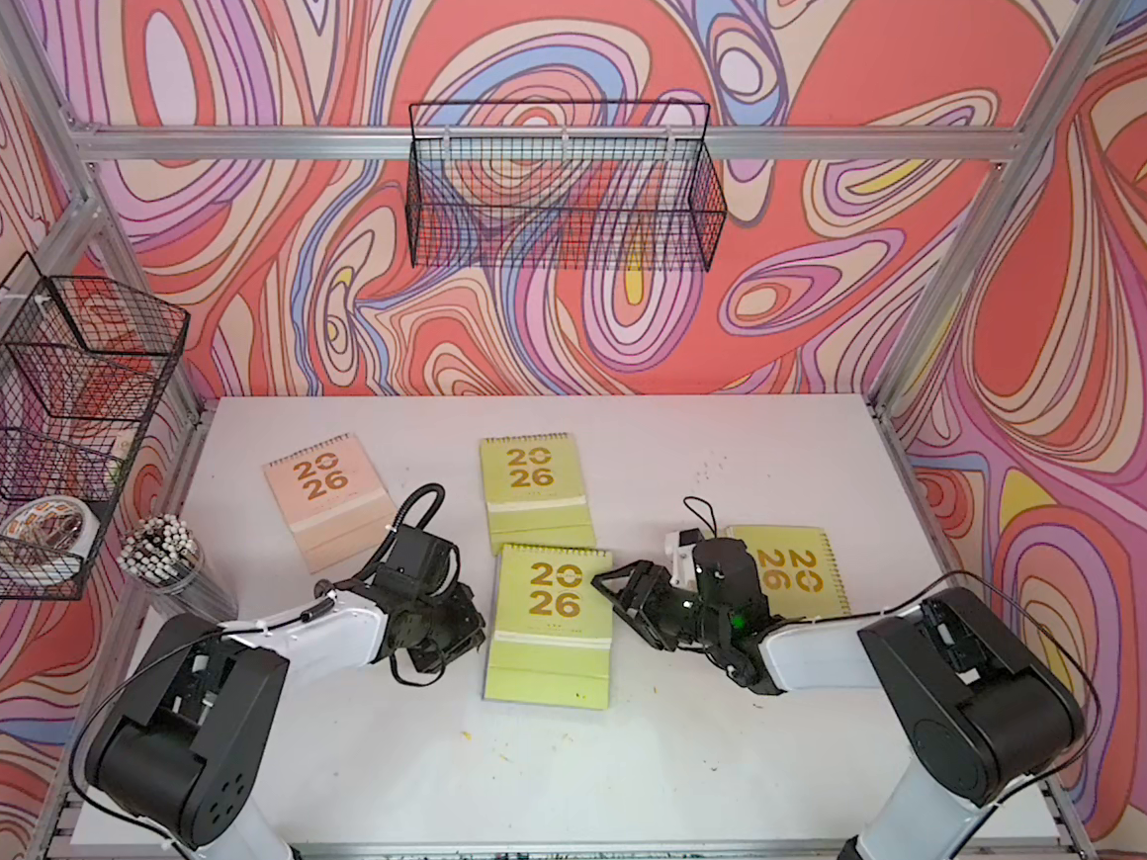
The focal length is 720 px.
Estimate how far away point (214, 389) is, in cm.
124.7
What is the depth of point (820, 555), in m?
1.023
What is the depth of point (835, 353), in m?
1.201
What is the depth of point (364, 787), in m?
0.845
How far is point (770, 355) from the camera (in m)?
1.200
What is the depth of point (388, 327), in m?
1.160
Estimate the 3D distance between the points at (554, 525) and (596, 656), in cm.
23.3
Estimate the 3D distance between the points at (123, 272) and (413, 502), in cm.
60.5
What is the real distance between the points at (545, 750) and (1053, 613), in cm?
64.1
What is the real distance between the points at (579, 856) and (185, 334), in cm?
77.1
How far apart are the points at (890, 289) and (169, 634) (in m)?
1.087
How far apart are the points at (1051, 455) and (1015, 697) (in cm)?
53.8
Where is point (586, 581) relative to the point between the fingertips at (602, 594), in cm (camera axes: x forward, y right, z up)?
1.0, -2.0, 1.5
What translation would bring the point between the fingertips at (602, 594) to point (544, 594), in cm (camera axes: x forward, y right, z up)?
0.5, -7.6, -0.1
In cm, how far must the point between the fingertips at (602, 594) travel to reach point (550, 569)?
7.7
